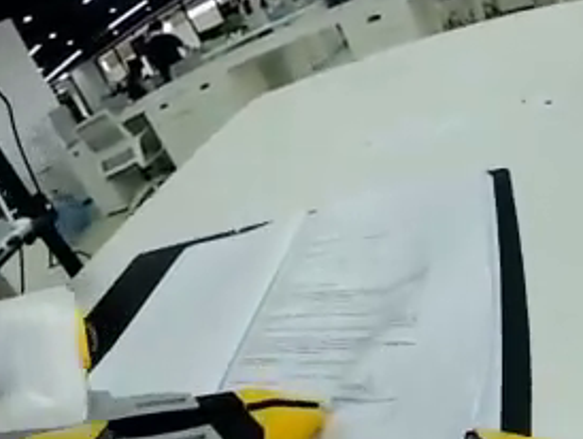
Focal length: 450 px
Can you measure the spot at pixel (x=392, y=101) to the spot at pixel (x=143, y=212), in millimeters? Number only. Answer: 473
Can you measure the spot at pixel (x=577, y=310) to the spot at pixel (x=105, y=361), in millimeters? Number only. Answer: 409
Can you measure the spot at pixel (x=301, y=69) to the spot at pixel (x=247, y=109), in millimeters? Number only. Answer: 2622
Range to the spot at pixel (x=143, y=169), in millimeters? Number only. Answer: 3191
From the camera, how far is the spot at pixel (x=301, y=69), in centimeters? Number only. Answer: 355.6
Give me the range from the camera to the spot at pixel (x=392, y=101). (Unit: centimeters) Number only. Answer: 67.7
